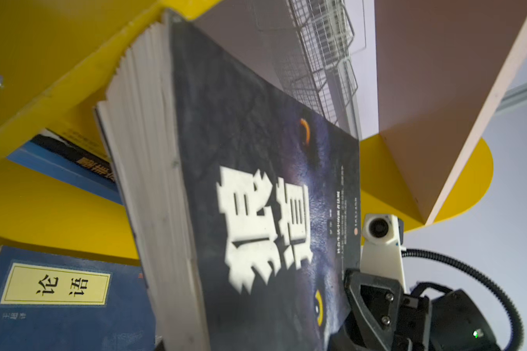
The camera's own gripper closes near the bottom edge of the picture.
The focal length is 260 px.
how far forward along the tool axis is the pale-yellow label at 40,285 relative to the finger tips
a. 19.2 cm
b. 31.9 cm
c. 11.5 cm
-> c
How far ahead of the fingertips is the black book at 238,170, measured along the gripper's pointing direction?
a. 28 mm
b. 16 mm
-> a
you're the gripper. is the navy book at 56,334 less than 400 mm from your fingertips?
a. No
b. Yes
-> b
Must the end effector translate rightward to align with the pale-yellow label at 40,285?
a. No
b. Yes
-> a
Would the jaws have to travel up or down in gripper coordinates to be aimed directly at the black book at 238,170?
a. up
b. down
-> a
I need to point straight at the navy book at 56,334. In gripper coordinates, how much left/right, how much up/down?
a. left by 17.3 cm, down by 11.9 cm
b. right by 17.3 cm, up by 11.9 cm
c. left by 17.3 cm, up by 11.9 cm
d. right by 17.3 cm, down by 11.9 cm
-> a
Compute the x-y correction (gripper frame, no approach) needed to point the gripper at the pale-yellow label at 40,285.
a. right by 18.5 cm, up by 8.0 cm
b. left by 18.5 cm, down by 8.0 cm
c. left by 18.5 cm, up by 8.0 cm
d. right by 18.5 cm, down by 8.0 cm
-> b
